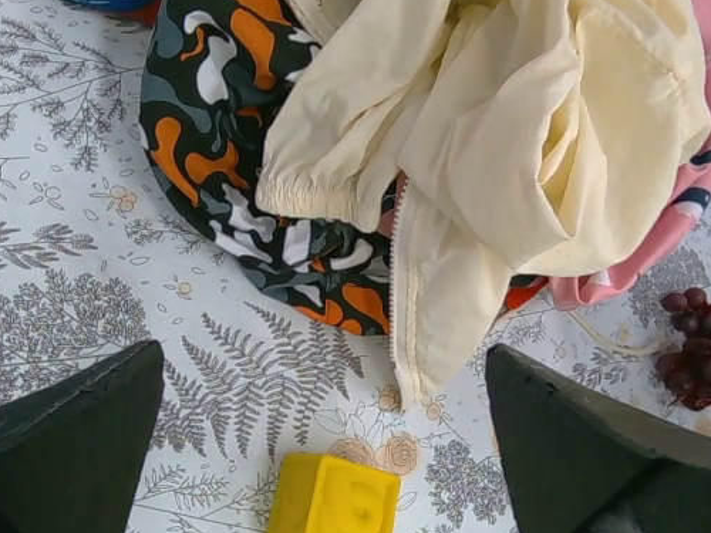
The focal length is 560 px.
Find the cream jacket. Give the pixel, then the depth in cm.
(509,120), 22.3 cm
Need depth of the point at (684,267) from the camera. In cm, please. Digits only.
62.2
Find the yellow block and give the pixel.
(332,508)
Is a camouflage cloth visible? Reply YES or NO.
YES
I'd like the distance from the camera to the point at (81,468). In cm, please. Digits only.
9.7
